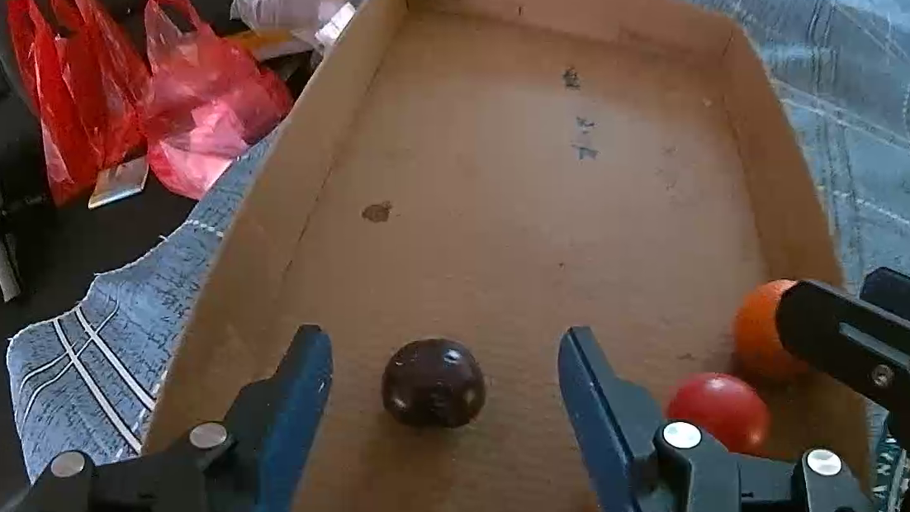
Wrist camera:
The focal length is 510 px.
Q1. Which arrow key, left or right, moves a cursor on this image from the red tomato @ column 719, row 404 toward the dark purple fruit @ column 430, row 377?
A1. left

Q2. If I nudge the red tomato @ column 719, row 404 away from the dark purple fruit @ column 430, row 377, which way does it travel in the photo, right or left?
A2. right

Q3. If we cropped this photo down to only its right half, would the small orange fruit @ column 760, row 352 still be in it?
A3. yes

